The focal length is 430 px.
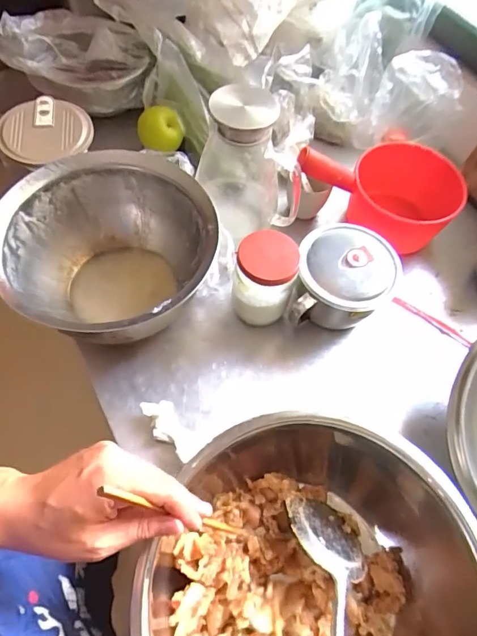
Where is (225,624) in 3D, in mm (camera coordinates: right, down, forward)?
(-13, 320, 450)

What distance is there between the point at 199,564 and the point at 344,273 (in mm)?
395

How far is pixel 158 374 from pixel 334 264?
0.291 meters

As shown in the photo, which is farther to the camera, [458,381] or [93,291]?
[93,291]

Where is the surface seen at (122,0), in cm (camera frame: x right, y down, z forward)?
(-20.0, -54.4, 73.9)

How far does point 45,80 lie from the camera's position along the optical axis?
0.777 meters

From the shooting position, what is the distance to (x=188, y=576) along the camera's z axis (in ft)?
1.474

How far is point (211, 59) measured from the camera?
2.525ft

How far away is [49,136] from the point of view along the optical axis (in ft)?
2.318

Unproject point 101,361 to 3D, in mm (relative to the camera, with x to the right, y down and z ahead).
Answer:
(-196, 63, 617)

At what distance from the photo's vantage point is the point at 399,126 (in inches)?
30.73

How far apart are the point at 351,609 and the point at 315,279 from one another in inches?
15.31

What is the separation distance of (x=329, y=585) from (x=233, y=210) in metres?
0.551

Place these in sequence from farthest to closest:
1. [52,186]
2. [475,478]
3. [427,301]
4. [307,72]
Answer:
[307,72]
[427,301]
[52,186]
[475,478]

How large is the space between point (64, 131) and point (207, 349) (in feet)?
1.412

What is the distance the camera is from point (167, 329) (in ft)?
2.092

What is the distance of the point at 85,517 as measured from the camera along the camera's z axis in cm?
31.4

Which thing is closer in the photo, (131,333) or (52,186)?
(131,333)

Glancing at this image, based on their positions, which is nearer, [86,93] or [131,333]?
[131,333]

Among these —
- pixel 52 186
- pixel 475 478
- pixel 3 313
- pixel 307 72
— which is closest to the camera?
pixel 475 478

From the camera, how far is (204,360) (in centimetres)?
63.1

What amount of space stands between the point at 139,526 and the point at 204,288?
394 mm

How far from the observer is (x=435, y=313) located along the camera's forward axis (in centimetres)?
69.2
